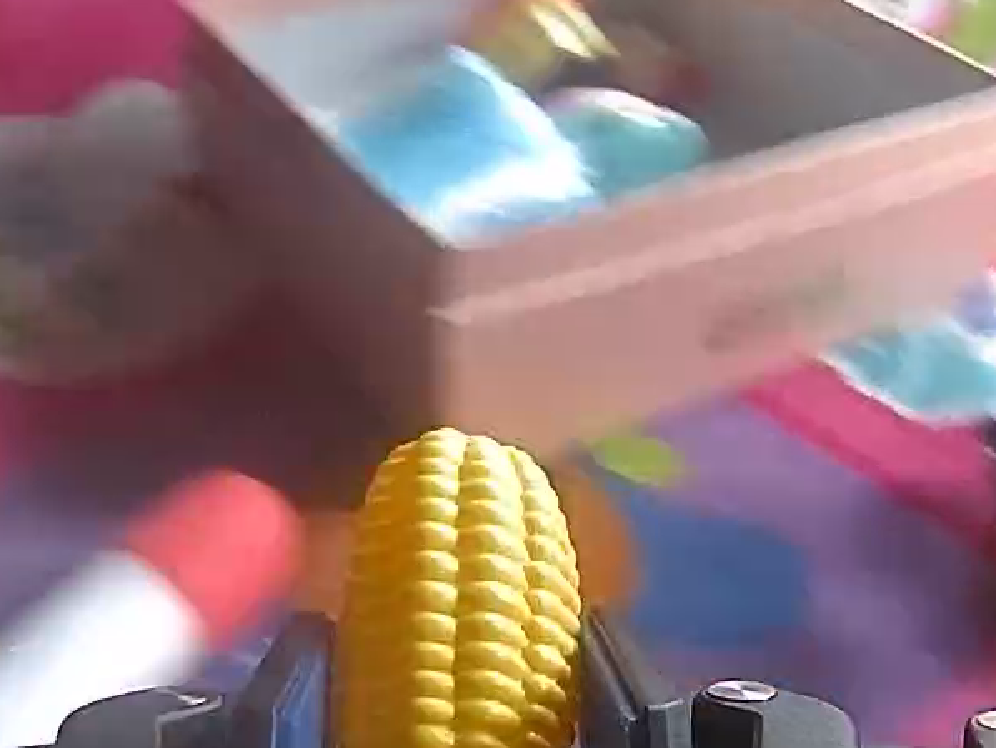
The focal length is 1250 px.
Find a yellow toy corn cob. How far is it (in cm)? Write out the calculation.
Position in the image: (458, 625)
Opposite edges: (335, 660), (573, 673)
Span in pixels = √((573 − 335)² + (673 − 660)²) = 238 px
Actual span ≈ 2.5 cm
Distance = focal length × actual span / span in pixels = 1250 × 2.5 / 238 = 13.1 cm
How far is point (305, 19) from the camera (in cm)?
41.8
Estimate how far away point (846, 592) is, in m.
0.265
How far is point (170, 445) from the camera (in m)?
0.314
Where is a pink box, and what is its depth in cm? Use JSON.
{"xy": [856, 182], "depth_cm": 30.8}
